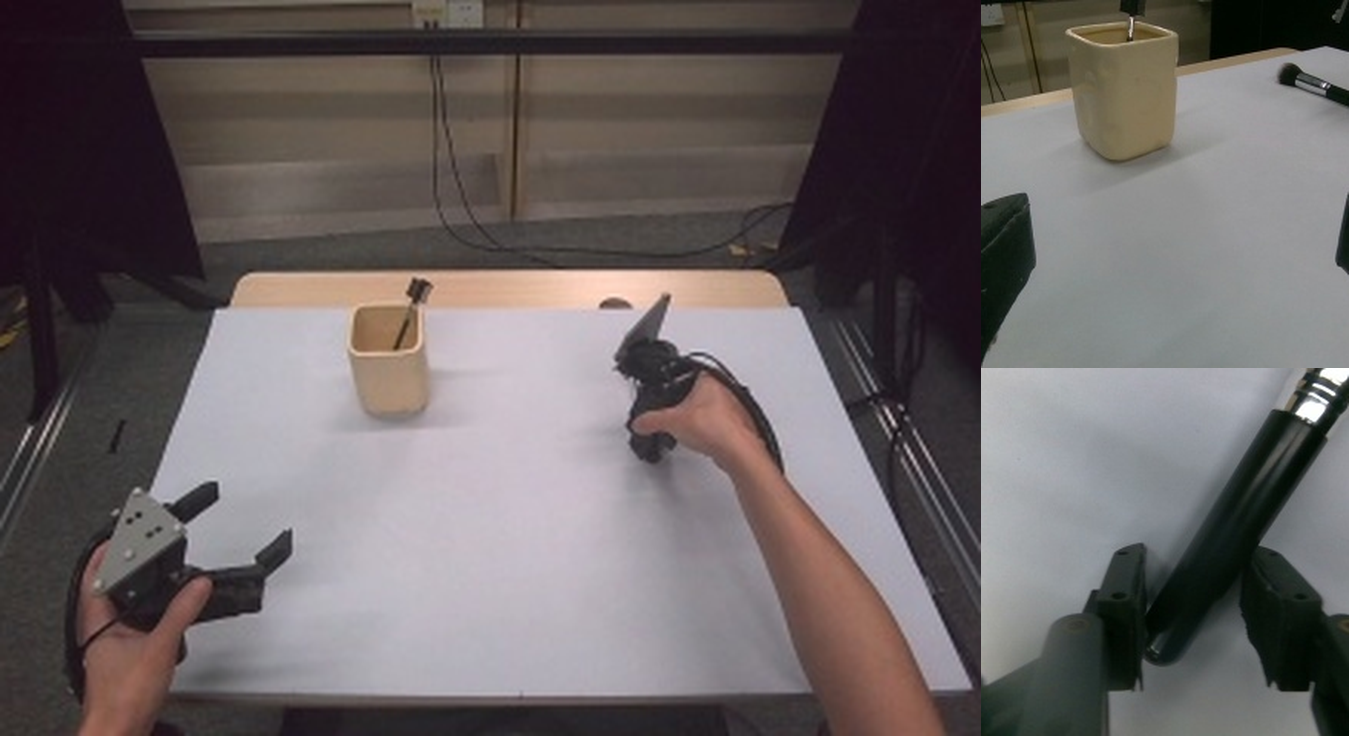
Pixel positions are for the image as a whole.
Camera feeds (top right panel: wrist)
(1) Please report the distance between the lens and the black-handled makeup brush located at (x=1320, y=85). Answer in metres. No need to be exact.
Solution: 0.45
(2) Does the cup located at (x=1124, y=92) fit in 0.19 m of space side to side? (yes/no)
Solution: yes
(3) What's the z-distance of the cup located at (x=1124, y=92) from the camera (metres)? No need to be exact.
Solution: 0.27
